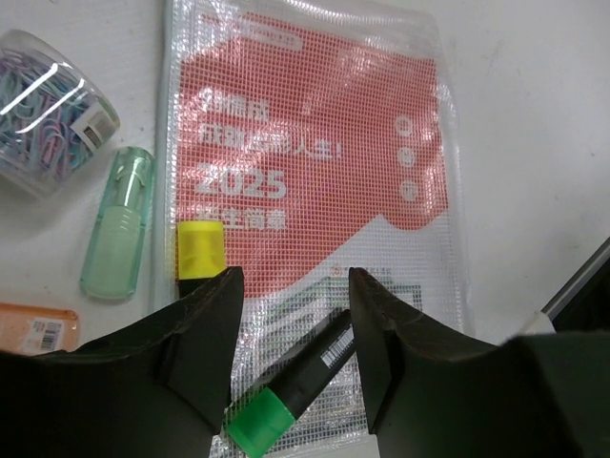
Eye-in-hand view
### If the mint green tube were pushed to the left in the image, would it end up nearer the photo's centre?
no

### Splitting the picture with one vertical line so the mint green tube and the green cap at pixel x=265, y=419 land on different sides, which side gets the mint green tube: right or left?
left

